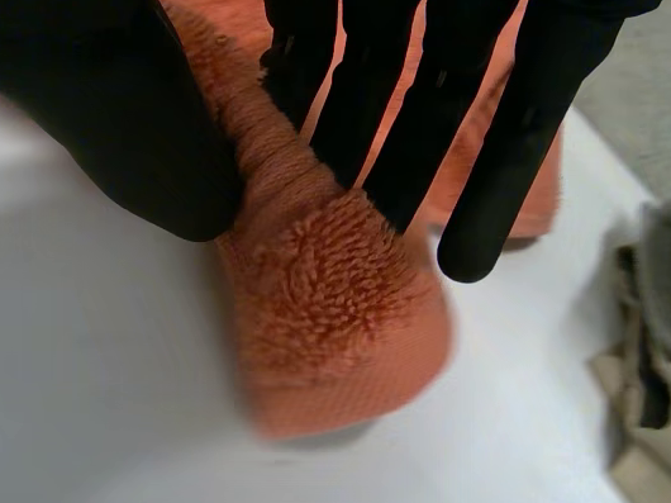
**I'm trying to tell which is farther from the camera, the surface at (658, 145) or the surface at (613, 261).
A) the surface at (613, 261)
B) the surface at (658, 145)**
B

